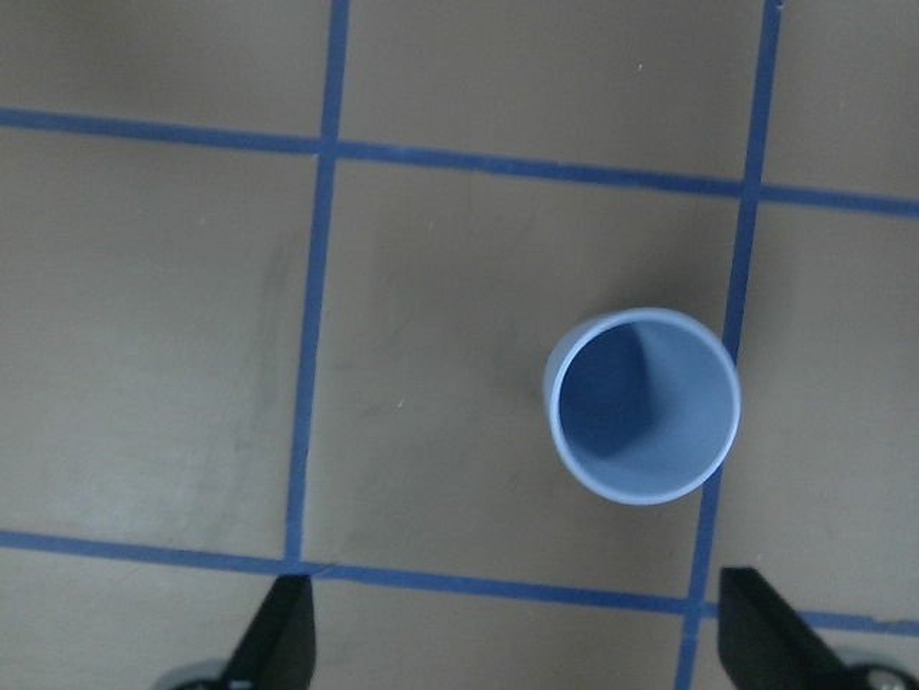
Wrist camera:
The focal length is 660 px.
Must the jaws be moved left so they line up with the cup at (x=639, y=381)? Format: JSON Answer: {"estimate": false}
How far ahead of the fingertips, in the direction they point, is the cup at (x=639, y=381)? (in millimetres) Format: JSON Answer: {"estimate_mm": 219}
